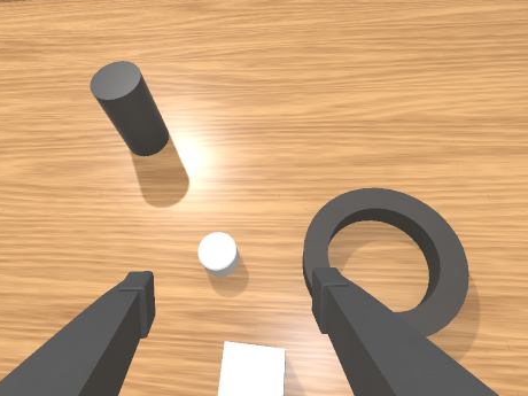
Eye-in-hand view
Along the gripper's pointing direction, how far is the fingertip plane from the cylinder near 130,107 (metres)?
0.175

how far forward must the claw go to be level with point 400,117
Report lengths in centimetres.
21.5

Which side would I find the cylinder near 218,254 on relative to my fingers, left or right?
left

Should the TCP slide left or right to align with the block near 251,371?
right

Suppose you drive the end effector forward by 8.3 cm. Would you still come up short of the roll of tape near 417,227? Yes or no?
yes

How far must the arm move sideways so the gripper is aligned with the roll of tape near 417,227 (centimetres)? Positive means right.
+13.9

